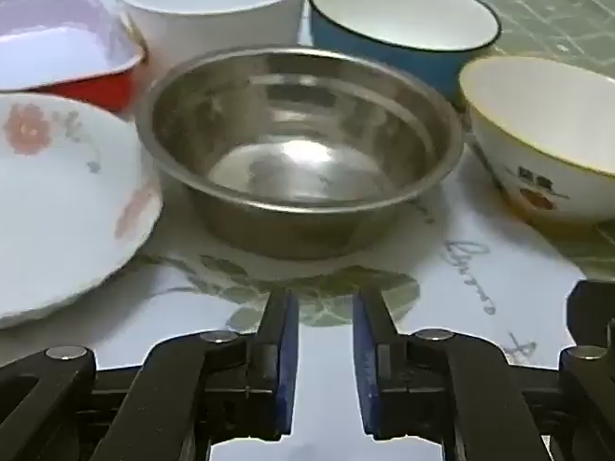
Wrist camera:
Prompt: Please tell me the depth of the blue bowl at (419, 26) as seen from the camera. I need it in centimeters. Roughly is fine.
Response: 53 cm.

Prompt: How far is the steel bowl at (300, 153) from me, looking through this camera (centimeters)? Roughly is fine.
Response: 41 cm.

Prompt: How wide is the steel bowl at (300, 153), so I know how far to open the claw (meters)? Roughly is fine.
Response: 0.15 m.

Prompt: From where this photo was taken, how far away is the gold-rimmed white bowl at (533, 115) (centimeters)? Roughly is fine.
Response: 43 cm.

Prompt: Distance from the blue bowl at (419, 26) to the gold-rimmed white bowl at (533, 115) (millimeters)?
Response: 139 mm.

